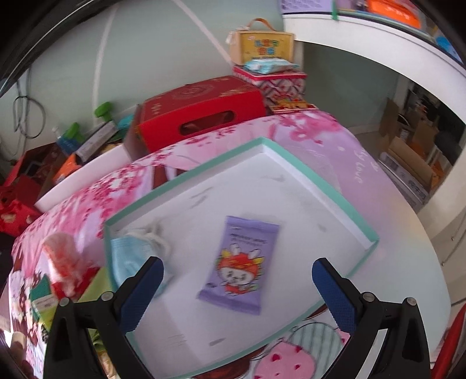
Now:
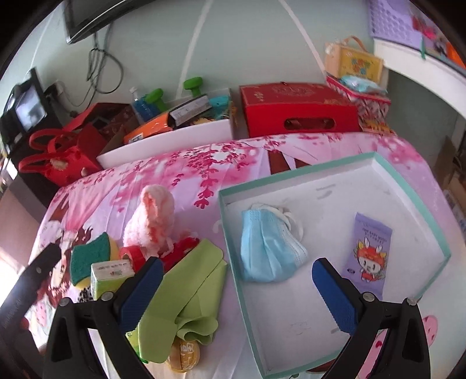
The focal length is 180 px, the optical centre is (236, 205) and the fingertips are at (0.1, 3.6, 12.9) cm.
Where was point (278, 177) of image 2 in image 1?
[154, 194]
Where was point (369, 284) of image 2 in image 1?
[236, 297]
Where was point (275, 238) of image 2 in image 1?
[136, 261]
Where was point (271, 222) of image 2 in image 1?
[134, 245]
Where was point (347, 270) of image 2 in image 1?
[207, 284]
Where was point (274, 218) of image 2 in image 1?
[136, 241]
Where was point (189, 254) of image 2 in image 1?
[92, 281]
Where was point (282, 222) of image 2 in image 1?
[146, 243]
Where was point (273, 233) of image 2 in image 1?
[135, 257]
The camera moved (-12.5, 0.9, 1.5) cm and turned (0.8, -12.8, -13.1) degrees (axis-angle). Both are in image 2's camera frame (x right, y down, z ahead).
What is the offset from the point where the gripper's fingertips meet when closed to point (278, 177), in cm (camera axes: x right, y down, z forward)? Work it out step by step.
Same point in image 1: (154, 194)
Lens distortion: too large to triangulate
Depth by eye ≈ 24.6 cm
Right of the camera ≈ 6.0 cm
Down from the camera ≈ -4.0 cm
From the fingertips = (right, down, depth) − fingertips = (6.0, -4.0, 24.6) − (0.1, 3.6, 12.9) = (5.9, -7.6, 11.7) cm
Would the fingertips close on that exact spot? no
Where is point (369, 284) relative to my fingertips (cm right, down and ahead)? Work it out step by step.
Same point in image 1: (236, 297)
Lens distortion: too large to triangulate
Depth by eye ≈ 13.7 cm
Right of the camera ≈ 14.2 cm
Down from the camera ≈ 8.3 cm
From the fingertips = (right, down, depth) − fingertips = (14.2, 8.3, 13.7) − (0.1, 3.6, 12.9) = (14.1, 4.7, 0.8) cm
Would the fingertips close on that exact spot? no
